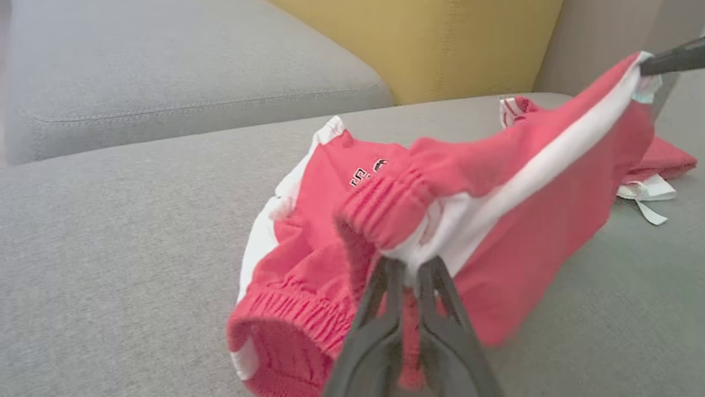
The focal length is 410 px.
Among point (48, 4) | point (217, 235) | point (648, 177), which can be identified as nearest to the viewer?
point (217, 235)

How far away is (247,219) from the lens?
315mm

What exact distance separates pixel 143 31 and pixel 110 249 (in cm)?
55.6

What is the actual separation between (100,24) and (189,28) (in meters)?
0.140

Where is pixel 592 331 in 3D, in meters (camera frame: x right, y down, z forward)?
(0.165, 0.092, 0.253)

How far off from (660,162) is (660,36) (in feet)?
1.463

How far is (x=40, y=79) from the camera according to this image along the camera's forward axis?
0.587m

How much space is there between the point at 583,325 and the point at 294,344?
20.2 cm

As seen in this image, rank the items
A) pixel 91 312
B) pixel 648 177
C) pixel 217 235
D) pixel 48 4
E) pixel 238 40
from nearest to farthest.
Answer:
pixel 91 312 → pixel 217 235 → pixel 648 177 → pixel 238 40 → pixel 48 4

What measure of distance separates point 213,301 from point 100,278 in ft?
0.235

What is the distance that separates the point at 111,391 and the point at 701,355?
0.376m

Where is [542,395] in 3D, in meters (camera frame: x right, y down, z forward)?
(0.111, 0.116, 0.216)

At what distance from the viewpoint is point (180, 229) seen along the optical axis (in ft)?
0.991

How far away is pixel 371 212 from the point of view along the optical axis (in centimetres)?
9.2

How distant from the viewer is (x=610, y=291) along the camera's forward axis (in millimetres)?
283

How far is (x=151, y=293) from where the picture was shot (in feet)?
0.831

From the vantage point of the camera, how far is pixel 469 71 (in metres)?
0.733

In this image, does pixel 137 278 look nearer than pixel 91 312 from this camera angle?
No

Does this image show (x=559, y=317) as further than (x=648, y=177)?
No

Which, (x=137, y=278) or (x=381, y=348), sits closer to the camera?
(x=381, y=348)

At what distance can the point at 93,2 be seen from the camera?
0.844 m

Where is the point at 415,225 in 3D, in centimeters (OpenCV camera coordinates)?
(1.5, 0.6, 9.3)

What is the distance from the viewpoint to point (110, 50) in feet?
2.124
